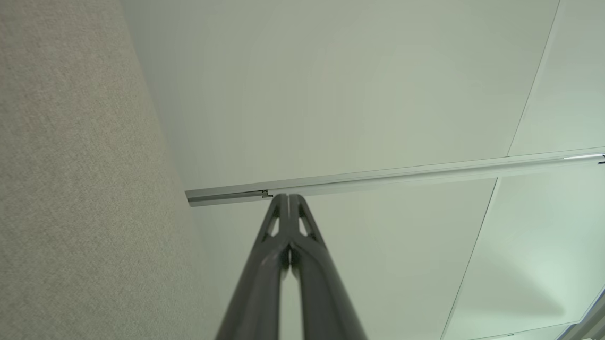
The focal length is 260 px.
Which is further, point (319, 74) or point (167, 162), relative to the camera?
point (319, 74)

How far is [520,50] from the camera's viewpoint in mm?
593

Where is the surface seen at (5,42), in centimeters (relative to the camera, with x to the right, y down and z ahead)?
(-18.4, -7.9, 14.4)

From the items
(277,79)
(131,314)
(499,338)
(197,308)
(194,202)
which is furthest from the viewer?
(499,338)

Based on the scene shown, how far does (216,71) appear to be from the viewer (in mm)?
589

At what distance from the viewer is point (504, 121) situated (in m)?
0.690

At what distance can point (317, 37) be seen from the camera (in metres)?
0.572

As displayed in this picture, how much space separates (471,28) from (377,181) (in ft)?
1.377

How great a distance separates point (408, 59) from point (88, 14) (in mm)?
587

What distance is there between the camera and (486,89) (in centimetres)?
63.9

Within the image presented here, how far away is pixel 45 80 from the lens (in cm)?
17.4

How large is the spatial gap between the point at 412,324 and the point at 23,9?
140.4 centimetres

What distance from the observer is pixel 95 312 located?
202 millimetres

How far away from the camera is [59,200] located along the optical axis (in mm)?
178

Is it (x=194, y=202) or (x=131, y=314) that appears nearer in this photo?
(x=131, y=314)

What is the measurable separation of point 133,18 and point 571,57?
986 millimetres

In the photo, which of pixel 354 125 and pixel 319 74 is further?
pixel 354 125

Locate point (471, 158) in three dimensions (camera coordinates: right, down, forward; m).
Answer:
(0.469, -0.031, 0.741)

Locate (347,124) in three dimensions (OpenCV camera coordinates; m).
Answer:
(0.115, -0.117, 0.679)

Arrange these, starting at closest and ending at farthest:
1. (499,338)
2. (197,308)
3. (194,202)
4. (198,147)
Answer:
(197,308) < (198,147) < (194,202) < (499,338)

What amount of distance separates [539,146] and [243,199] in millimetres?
833

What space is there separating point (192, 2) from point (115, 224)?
1.580 ft

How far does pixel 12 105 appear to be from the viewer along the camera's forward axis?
0.147m
